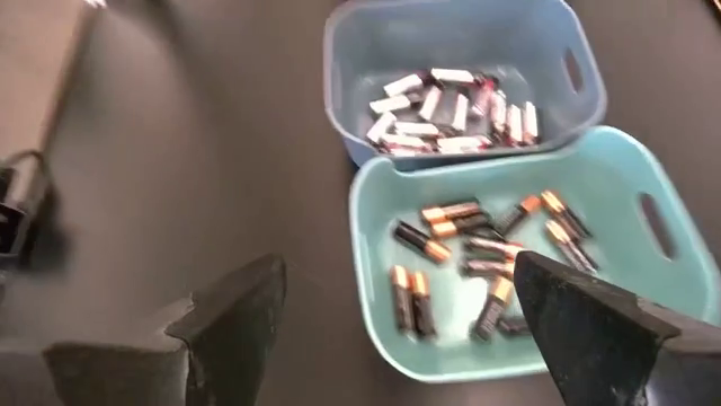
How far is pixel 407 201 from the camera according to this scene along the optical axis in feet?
1.007

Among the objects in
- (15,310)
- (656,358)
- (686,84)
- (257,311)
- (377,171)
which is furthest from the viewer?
(686,84)

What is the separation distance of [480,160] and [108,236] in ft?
1.063

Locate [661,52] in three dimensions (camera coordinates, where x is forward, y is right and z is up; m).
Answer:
(0.365, 0.303, 0.154)

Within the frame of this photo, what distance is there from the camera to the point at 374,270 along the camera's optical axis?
0.291m

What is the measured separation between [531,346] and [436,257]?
93 millimetres

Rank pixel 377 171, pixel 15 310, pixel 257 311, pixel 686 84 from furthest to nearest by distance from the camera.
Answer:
pixel 686 84 > pixel 15 310 > pixel 377 171 > pixel 257 311

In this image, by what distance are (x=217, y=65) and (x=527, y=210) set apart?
0.349 m

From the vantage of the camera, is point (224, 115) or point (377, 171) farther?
point (224, 115)

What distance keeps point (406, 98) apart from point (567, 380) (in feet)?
1.015

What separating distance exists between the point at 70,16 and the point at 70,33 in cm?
2.9

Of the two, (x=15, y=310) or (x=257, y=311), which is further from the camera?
(x=15, y=310)

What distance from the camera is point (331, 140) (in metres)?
0.355

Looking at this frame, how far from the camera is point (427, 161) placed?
0.279 metres

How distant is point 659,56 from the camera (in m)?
0.363

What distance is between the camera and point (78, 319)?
0.295 m

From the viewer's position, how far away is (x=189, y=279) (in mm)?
302

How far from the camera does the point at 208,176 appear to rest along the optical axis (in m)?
0.342

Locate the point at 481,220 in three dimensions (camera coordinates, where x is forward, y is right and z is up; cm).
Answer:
(30.4, 10.0, -1.3)

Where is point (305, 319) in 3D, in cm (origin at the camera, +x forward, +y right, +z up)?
(28.8, -4.4, -9.0)

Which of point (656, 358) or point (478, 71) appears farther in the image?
point (478, 71)

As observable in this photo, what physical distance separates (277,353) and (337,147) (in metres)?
0.189

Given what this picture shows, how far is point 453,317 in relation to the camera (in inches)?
11.05
